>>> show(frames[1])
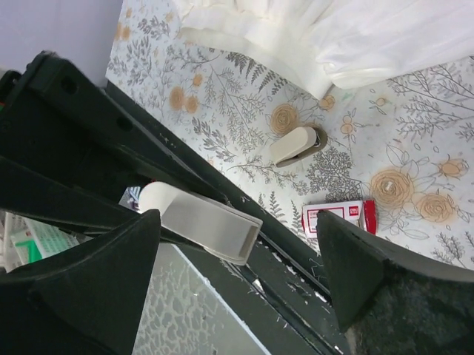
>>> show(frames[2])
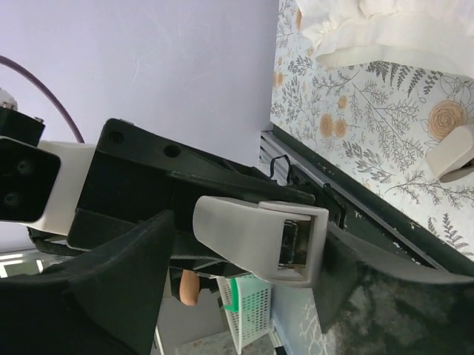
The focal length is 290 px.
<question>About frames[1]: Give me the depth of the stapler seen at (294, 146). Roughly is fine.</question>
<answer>312mm.</answer>
